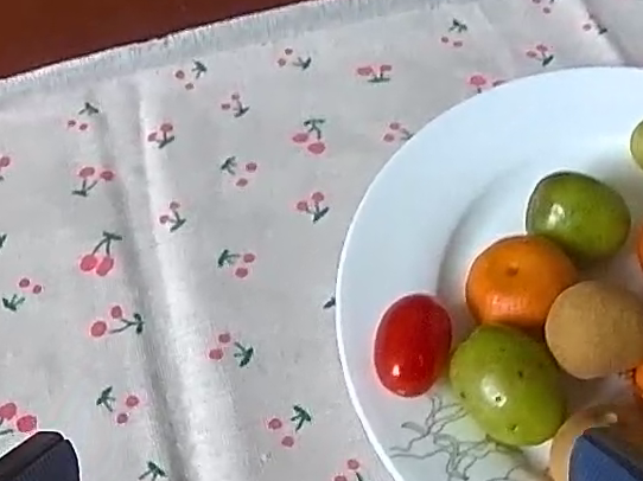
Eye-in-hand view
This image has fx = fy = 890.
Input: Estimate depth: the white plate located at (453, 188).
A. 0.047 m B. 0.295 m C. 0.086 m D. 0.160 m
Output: B
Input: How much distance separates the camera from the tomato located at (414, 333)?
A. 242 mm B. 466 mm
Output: A
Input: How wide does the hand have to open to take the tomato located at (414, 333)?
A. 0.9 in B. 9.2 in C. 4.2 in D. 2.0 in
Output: A
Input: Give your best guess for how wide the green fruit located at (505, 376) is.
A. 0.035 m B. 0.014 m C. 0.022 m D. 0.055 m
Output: A
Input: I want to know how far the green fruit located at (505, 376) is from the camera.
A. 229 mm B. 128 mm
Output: A
